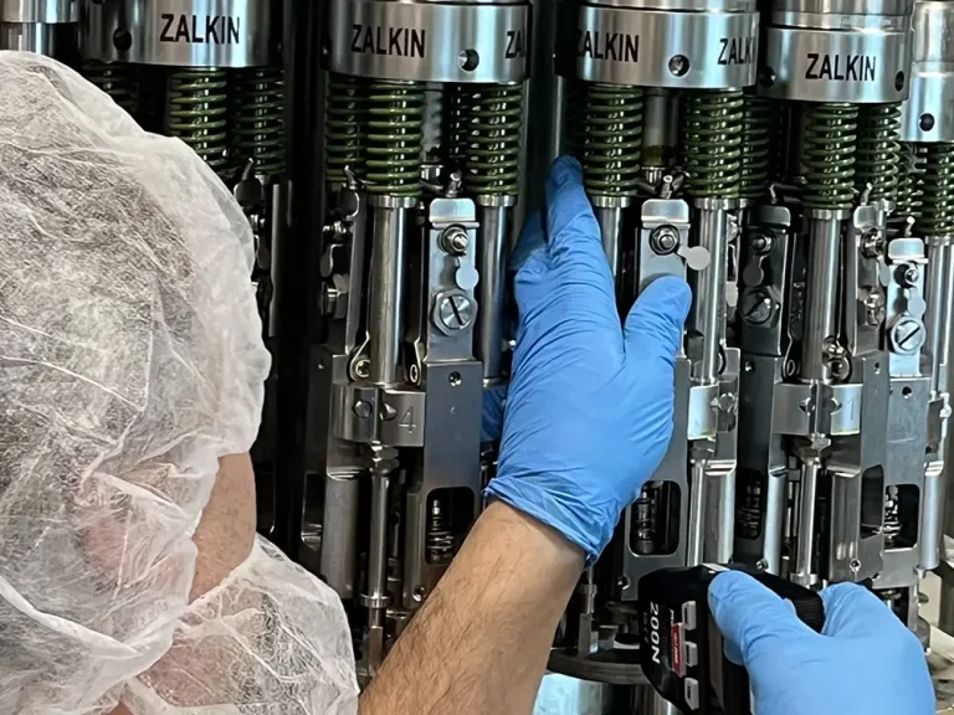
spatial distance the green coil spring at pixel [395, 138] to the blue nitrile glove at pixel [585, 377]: 0.17 m.
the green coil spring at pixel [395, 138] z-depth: 1.19 m.
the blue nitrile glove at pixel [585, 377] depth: 1.23 m.
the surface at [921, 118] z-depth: 1.32 m.
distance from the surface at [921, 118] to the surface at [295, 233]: 0.38 m.
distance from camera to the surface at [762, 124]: 1.29 m.
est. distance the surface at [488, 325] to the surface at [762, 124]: 0.20 m.
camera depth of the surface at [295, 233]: 1.31 m.
